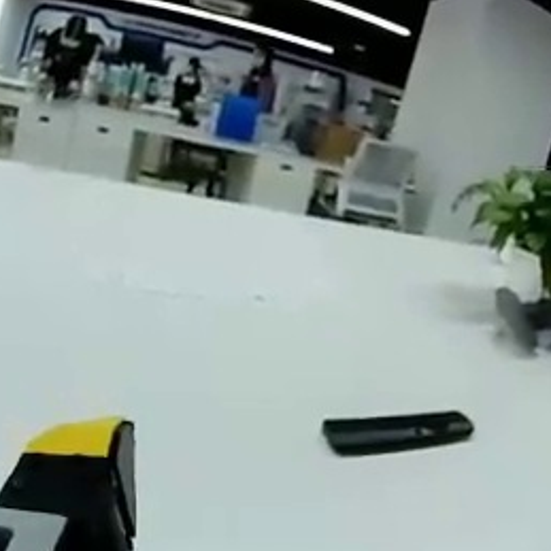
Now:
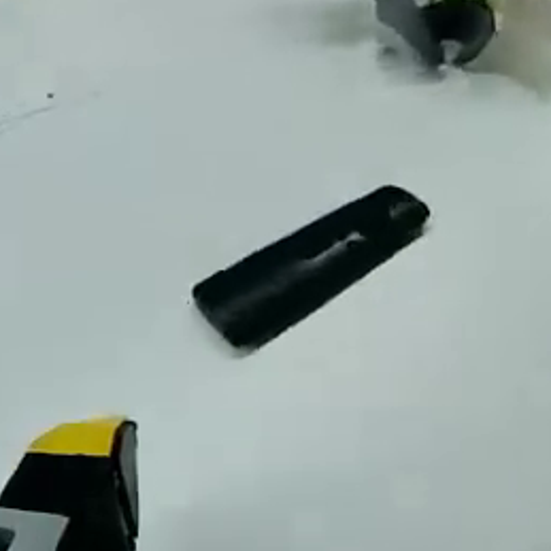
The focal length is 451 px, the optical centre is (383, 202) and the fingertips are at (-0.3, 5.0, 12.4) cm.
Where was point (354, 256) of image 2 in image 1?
[418, 437]
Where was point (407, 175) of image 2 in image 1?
[475, 411]
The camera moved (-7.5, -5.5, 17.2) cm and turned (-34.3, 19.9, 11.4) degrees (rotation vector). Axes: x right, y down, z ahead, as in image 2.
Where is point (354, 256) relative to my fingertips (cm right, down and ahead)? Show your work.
Match in image 1: (418, 437)
Lens distortion: too large to triangulate
Estimated depth ≈ 24.6 cm
Right of the camera = (x - centre x) × depth / focal length = (354 - 383) × 24.6 / 451 = -1.6 cm
Down from the camera = (y - centre y) × depth / focal length = (256 - 202) × 24.6 / 451 = 2.9 cm
Offset = (right, down, depth) - fingertips = (-1.6, 2.9, 24.6) - (-0.3, 5.0, 12.4) = (-1.3, -2.1, 12.2) cm
Between the fingers? no
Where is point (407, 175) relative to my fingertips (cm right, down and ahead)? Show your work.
Match in image 1: (475, 411)
Lens distortion: too large to triangulate
Estimated depth ≈ 33.9 cm
Right of the camera = (x - centre x) × depth / focal length = (407 - 383) × 33.9 / 451 = 1.8 cm
Down from the camera = (y - centre y) × depth / focal length = (175 - 202) × 33.9 / 451 = -2.0 cm
Offset = (right, down, depth) - fingertips = (1.8, -2.0, 33.9) - (-0.3, 5.0, 12.4) = (2.1, -7.0, 21.5) cm
Between the fingers? no
